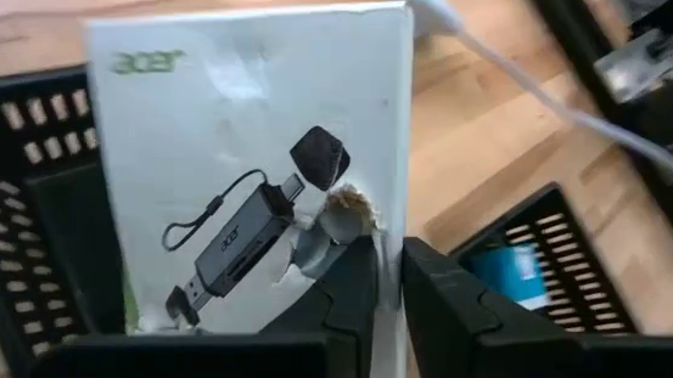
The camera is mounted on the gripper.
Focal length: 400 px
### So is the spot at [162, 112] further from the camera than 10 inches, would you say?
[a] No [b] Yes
[a] No

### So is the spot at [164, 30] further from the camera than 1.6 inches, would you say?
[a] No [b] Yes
[b] Yes

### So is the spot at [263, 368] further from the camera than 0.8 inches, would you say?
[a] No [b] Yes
[b] Yes

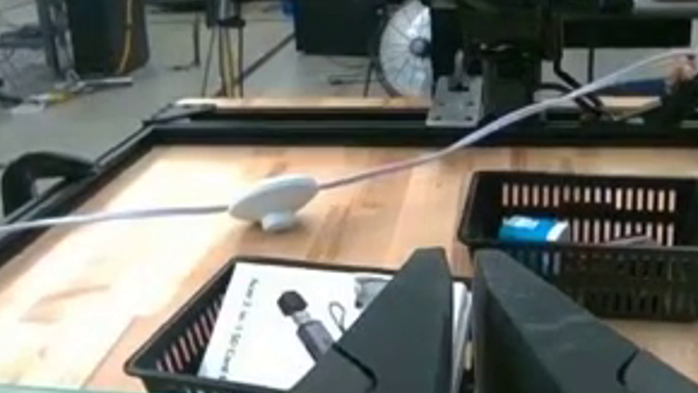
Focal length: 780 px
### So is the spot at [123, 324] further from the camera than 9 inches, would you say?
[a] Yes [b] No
[a] Yes

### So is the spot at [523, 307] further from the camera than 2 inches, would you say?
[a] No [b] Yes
[b] Yes

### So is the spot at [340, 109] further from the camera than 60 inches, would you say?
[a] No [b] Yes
[a] No

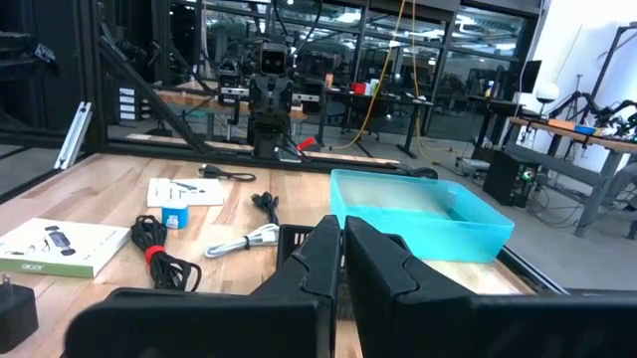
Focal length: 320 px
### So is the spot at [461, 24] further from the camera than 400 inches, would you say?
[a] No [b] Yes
[a] No

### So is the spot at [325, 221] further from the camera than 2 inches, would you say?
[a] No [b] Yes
[b] Yes

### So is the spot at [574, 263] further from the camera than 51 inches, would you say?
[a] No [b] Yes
[b] Yes

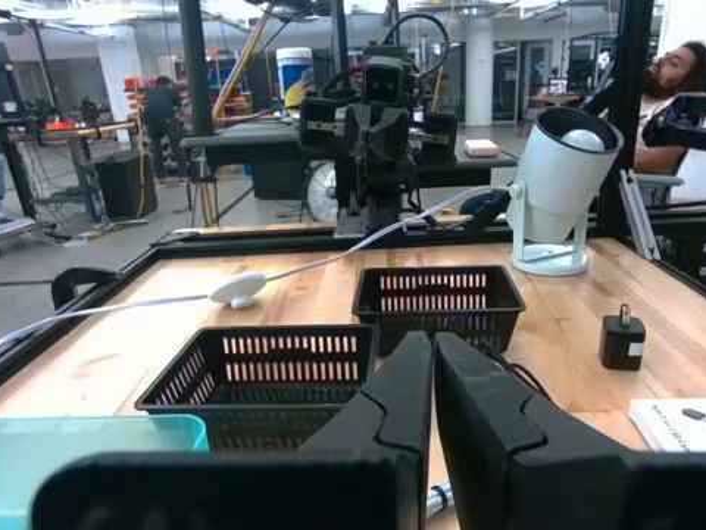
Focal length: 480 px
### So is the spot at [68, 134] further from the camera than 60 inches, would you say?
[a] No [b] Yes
[b] Yes

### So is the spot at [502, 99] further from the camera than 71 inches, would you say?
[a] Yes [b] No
[a] Yes

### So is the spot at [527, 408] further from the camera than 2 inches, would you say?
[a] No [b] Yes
[b] Yes

